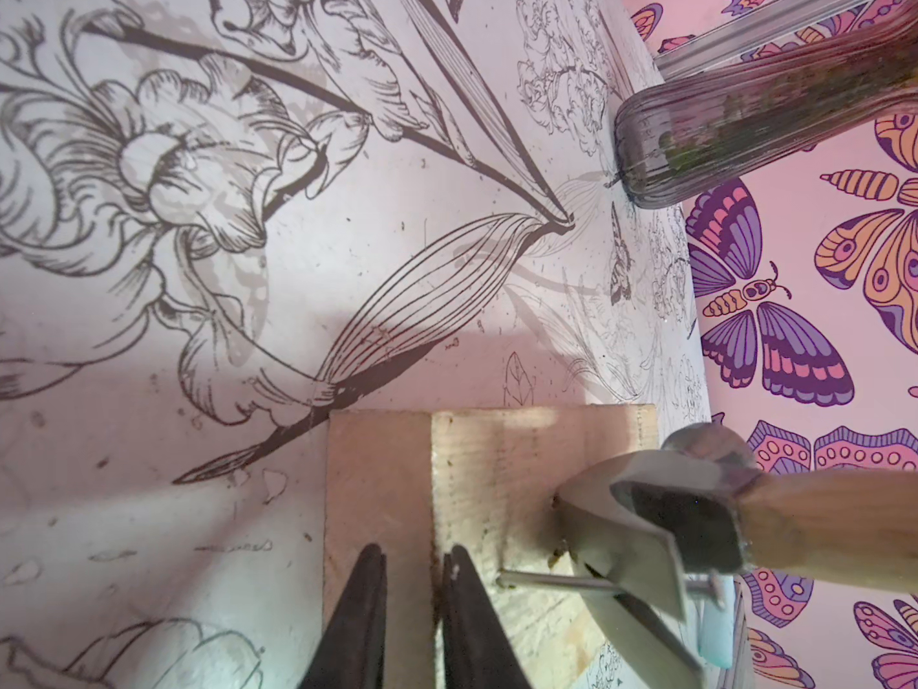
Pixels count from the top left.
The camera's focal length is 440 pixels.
What lateral correction lines the TCP up with the wooden block near (490, 467)?
-> Right: 0.019 meters.
How far forward of the tool tip is the wooden block near (490, 467), along the tool axis?
-> 0.027 meters.
